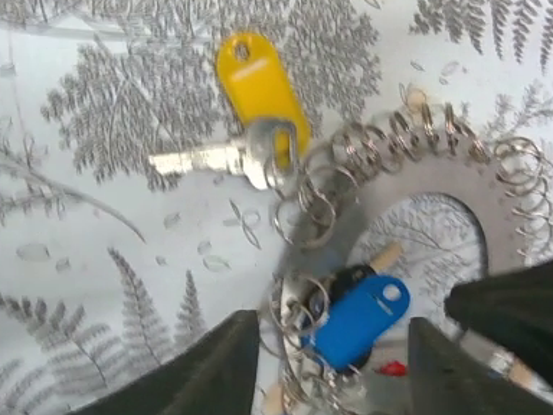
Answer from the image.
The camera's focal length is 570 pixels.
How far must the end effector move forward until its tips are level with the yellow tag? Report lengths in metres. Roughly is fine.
It's 0.09 metres.
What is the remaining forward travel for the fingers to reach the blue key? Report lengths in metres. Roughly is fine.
Looks like 0.04 metres.
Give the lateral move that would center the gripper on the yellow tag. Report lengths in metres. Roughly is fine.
Looks like 0.03 metres to the left.
